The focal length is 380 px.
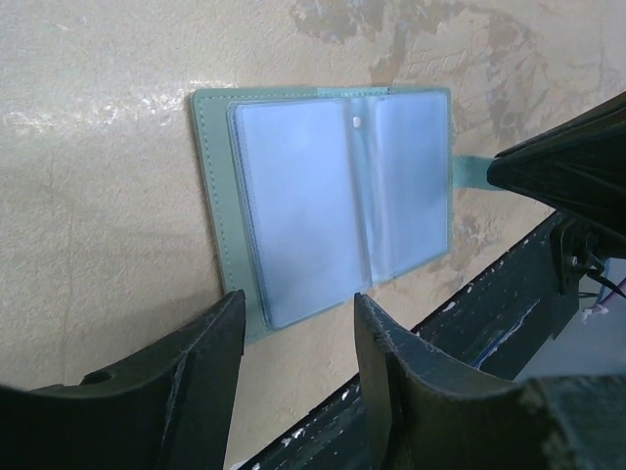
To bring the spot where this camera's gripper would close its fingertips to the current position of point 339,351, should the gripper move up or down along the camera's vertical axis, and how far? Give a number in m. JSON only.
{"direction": "down", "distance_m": 0.036}

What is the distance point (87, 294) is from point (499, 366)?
0.305 meters

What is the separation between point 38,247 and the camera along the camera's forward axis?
118 millimetres

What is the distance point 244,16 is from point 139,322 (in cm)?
12.5

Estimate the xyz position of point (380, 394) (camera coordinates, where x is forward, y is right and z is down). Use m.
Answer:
(0.090, 0.015, 0.037)

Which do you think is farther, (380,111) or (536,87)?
(536,87)

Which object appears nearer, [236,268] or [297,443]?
[236,268]

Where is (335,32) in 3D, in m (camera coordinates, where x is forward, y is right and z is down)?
(0.178, 0.008, -0.096)

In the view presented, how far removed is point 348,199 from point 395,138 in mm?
45

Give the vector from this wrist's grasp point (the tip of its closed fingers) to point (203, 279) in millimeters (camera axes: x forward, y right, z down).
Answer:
(5, -38, -8)

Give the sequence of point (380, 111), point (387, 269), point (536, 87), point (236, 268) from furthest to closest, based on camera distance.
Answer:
point (536, 87) → point (387, 269) → point (380, 111) → point (236, 268)

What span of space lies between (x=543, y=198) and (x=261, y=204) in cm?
15.1

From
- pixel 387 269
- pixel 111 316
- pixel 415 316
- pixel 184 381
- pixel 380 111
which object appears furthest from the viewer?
pixel 415 316

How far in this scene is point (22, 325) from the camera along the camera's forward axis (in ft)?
0.387

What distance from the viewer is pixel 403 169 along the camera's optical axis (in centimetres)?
20.9

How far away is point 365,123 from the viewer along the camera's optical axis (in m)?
0.188

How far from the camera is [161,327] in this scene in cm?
14.5

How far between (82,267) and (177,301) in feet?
0.115

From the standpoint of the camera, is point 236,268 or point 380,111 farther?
point 380,111

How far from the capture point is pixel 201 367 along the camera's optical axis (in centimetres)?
9.0

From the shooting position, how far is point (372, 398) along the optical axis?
102mm

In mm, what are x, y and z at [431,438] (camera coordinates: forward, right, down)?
(54, 16, 28)

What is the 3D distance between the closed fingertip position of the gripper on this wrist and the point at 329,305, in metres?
0.046

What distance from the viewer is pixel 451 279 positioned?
0.865 ft

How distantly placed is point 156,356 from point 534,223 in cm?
34.1

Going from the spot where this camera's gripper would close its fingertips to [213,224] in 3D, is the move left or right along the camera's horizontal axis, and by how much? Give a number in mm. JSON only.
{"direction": "left", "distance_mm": 34}

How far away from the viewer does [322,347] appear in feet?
0.647
